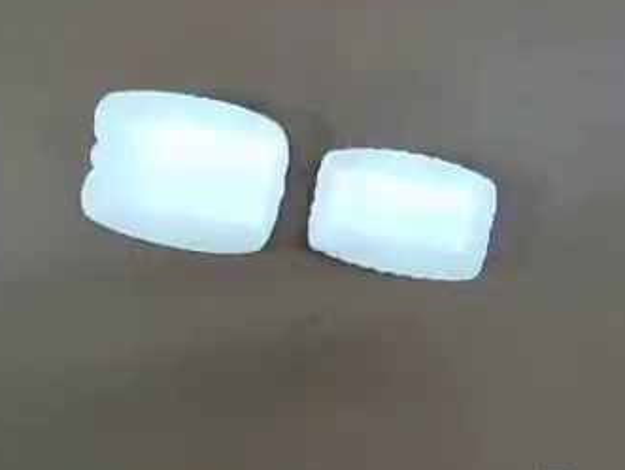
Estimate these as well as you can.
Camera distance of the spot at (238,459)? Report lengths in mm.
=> 596 millimeters, roughly.
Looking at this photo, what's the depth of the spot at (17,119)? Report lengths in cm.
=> Somewhere near 60.4 centimeters.
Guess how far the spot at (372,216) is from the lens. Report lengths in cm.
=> That's 52.1 centimeters.
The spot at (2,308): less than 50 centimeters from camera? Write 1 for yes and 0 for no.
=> 0
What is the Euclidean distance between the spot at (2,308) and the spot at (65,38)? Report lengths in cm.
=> My estimate is 22.5 centimeters.
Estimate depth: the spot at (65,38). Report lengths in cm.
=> I'd say 59.2 centimeters.
